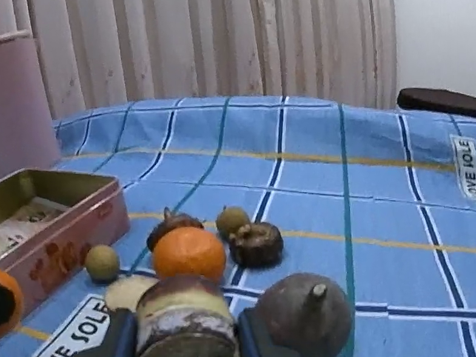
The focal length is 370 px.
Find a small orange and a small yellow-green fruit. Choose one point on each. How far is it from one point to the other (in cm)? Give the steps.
Small orange: at (189, 250), depth: about 23.1 cm
Small yellow-green fruit: at (102, 260), depth: about 25.9 cm
Difference in the image plane: about 6.2 cm
Depth difference = 25.9 - 23.1 = 2.8 cm
Distance = sqrt(difference in the image plane^2 + depth difference^2) = sqrt(6.2^2 + 2.8^2) = 6.8 cm
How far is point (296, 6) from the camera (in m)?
1.501
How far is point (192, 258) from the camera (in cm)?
22.8
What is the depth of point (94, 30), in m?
1.069
